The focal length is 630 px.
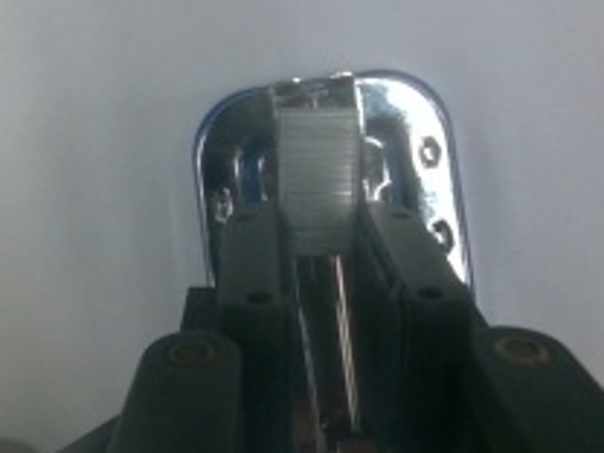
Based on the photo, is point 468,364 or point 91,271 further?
point 91,271

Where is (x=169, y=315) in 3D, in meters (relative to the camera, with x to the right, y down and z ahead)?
(-0.031, 0.021, 0.148)

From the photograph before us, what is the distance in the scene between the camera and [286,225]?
9.6cm

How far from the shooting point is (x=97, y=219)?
0.487ft

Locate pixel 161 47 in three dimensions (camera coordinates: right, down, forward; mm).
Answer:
(-34, -43, 148)

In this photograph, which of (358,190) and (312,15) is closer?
(358,190)

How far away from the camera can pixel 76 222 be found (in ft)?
0.488

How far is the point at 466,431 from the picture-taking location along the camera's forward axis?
0.072 meters

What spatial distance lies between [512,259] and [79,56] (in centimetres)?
11.2

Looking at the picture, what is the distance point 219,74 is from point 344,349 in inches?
3.10

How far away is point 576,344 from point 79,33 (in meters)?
0.136

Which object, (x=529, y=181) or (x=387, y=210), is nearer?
(x=387, y=210)

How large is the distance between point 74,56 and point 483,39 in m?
0.096

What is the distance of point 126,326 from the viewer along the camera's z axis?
148 millimetres

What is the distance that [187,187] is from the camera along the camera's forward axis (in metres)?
0.148

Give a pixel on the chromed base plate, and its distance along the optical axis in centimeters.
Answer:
(416,152), 13.0 centimeters

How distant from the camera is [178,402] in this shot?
0.062m

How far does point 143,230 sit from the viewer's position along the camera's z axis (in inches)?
5.82

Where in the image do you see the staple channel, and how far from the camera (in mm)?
(320, 164), 94 mm
